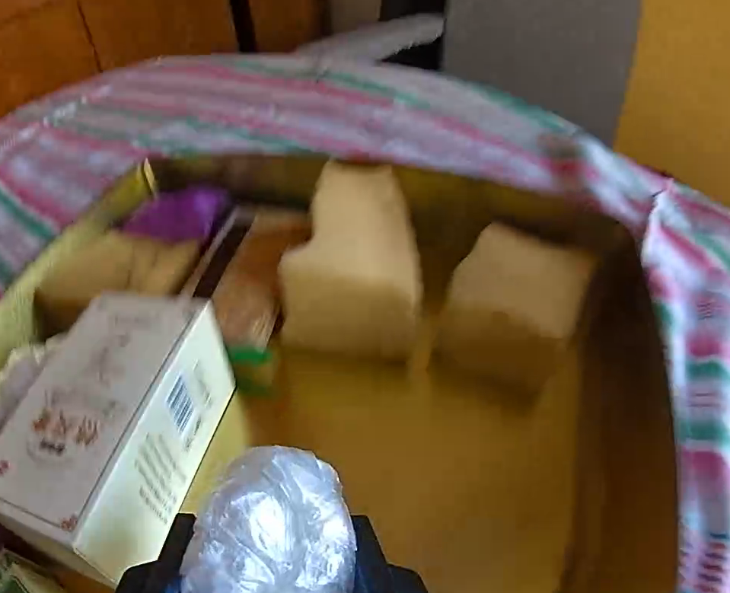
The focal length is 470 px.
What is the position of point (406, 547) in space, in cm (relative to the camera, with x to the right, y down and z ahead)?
(1.8, 8.7, 14.8)

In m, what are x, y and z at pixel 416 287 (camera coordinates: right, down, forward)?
(0.020, -0.004, 0.184)

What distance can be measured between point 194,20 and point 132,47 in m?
0.18

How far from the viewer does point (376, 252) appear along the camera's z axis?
18.7 cm

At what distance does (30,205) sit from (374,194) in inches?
12.66

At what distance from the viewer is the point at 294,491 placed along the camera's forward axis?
0.10m

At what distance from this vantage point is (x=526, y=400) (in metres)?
0.19

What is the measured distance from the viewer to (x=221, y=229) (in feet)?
0.78

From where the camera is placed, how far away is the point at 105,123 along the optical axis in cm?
45.2

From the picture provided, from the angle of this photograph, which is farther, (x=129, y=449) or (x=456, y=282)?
(x=456, y=282)

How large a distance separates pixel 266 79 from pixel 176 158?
0.28 meters

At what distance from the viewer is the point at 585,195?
0.991 feet

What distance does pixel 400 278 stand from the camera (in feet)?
0.60

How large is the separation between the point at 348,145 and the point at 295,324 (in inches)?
8.12

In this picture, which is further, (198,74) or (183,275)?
(198,74)

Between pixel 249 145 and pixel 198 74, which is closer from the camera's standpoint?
pixel 249 145

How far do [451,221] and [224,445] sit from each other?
15.7 centimetres

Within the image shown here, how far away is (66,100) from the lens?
1.863 ft

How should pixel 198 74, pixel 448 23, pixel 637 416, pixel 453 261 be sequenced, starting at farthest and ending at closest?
pixel 448 23 → pixel 198 74 → pixel 453 261 → pixel 637 416

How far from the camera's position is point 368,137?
0.37 meters

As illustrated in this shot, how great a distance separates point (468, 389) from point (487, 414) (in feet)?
0.05

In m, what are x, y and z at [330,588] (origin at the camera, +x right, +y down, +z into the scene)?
(-0.005, 0.061, 0.085)

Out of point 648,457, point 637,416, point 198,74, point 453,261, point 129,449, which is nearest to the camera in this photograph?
point 129,449
